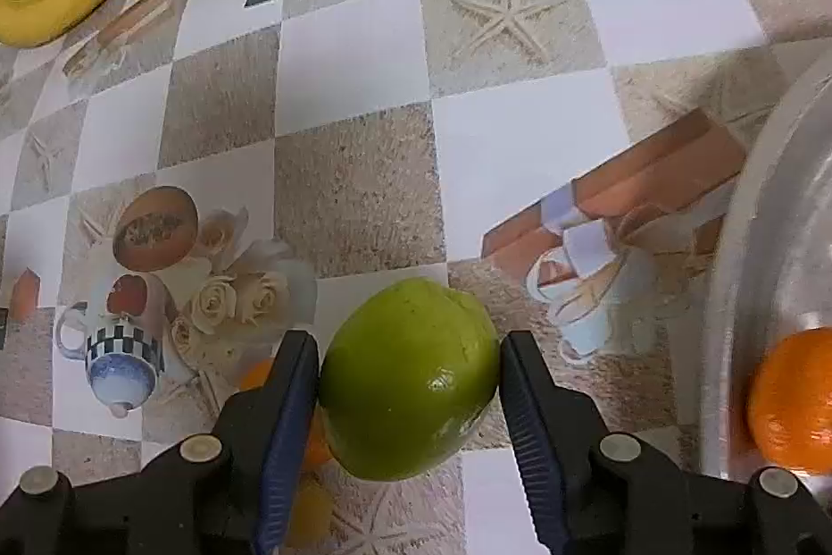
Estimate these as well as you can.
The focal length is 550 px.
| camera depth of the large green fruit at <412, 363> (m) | 0.105 |
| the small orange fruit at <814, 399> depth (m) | 0.101 |
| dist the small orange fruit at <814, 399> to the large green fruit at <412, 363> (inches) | 4.0 |
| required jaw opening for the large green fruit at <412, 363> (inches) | 1.4 |
